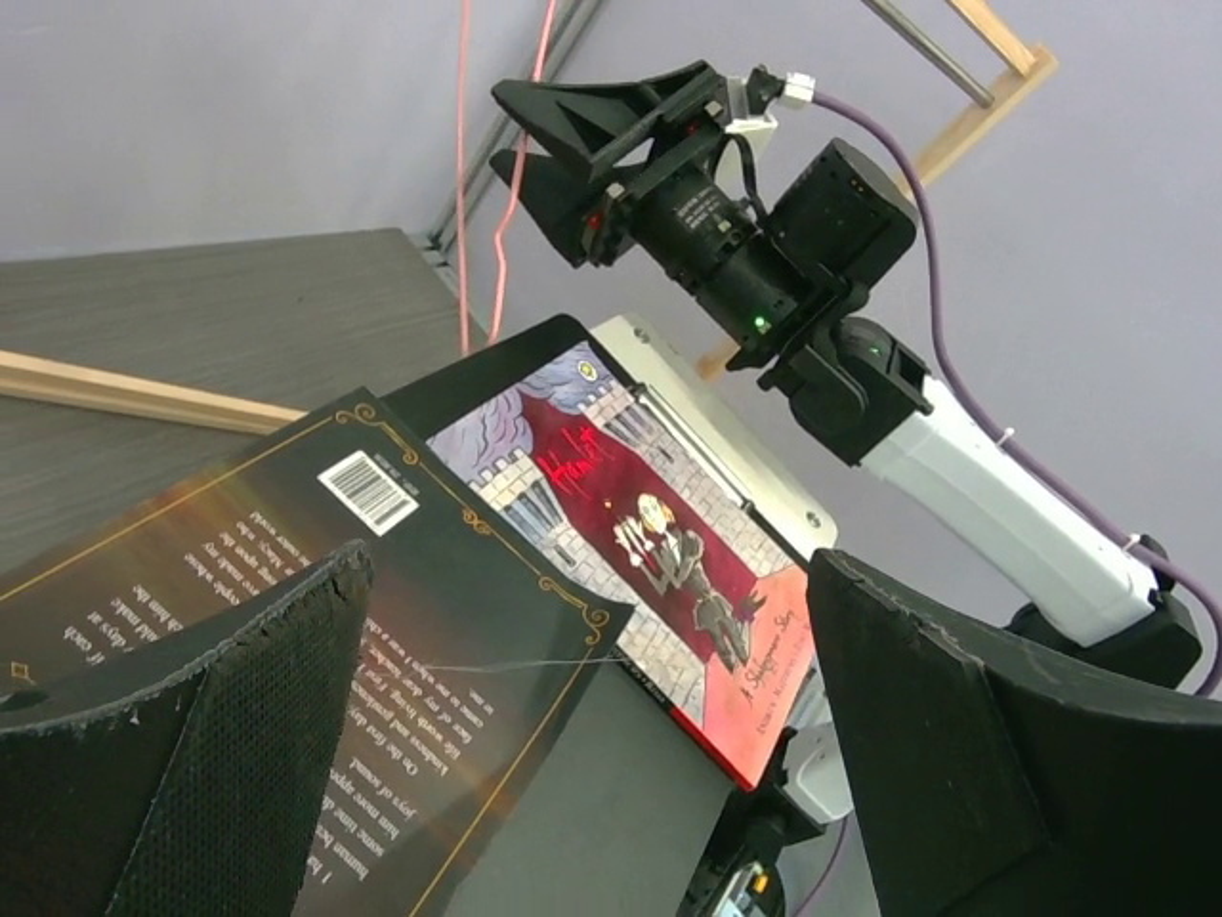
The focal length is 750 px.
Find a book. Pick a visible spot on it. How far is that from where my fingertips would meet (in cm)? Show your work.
Where the fingertips would meet: pixel (595, 554), depth ≈ 14.9 cm
Book: pixel (562, 449), depth ≈ 35.2 cm
Ahead = object depth - fingertip depth = 35.2 - 14.9 = 20.3 cm
Right of the fingertips ≈ -2.0 cm
Down from the fingertips ≈ -2.4 cm
Distance = sqrt(ahead^2 + right^2 + down^2) = sqrt(20.3^2 + (-2.0)^2 + (-2.4)^2) = 20.5 cm
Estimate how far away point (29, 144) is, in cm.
57.2
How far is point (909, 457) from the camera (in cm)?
42.8
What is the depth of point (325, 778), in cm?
12.3
